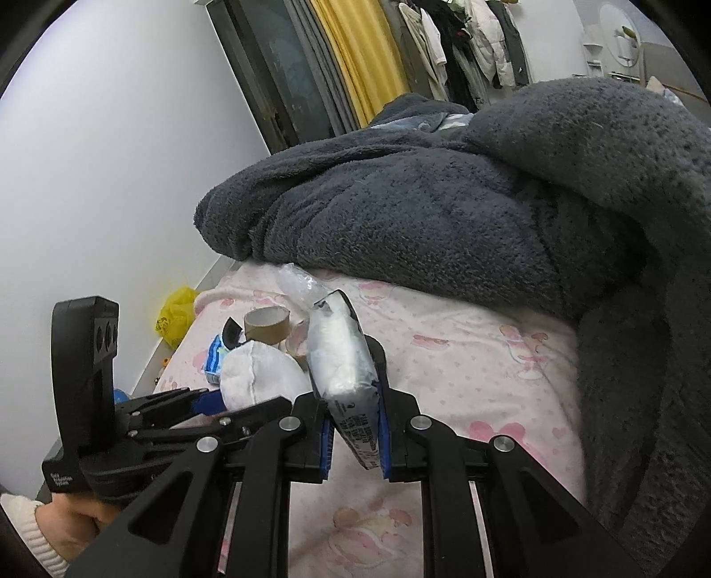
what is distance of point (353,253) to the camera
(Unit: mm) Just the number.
274
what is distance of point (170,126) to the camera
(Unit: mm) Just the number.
1097
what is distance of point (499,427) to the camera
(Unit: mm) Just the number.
138
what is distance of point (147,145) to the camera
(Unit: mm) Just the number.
966
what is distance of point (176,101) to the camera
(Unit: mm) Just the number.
1087
